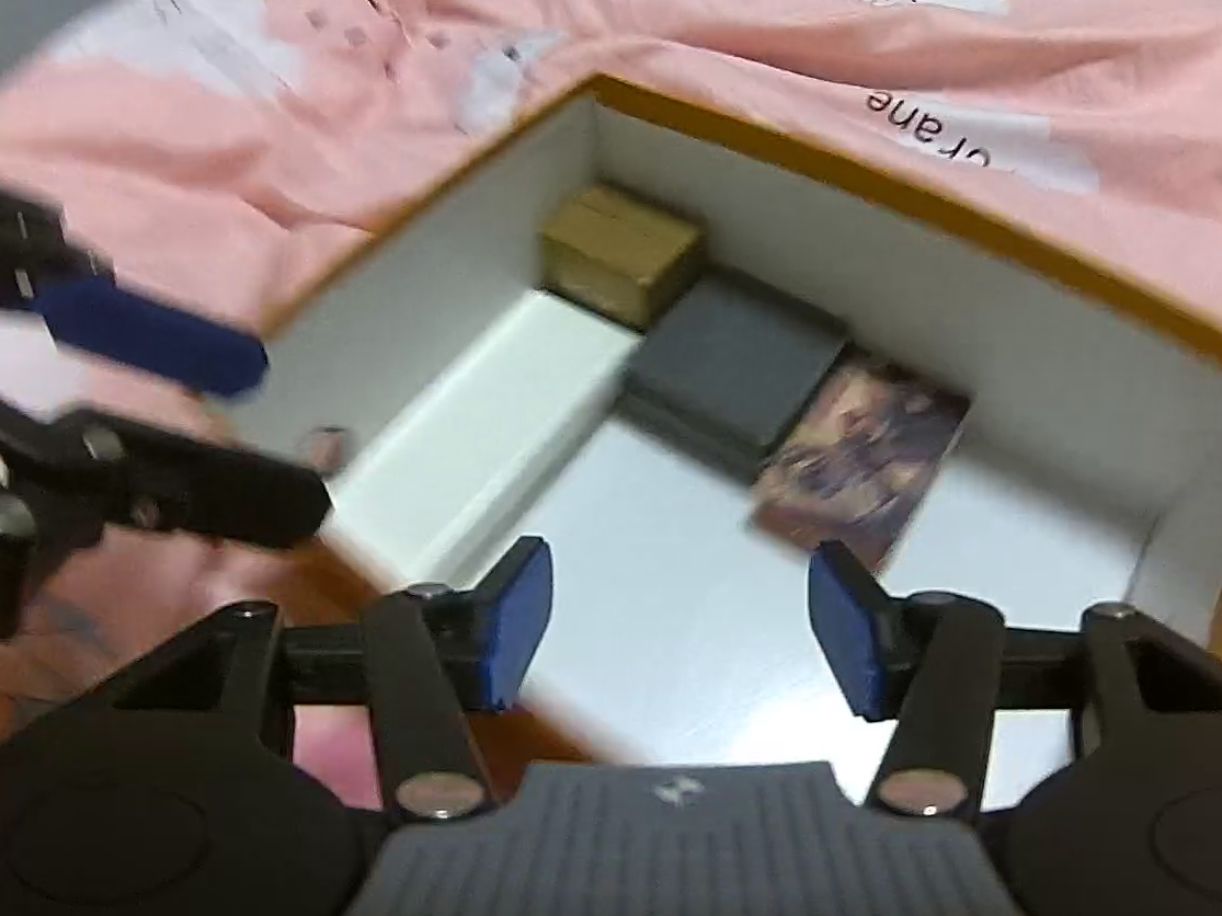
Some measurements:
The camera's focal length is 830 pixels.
Prompt: Which half of the picture would contain the part of the picture-printed card box at x=861, y=462, right or left, after a flip that keeps the left and right edges where they are?
[1] left [2] right
Response: 2

Prompt: Within the frame, could more equal-width items be lined up side by side to the left of the picture-printed card box at x=861, y=462 than to its right?
[1] yes [2] no
Response: 1

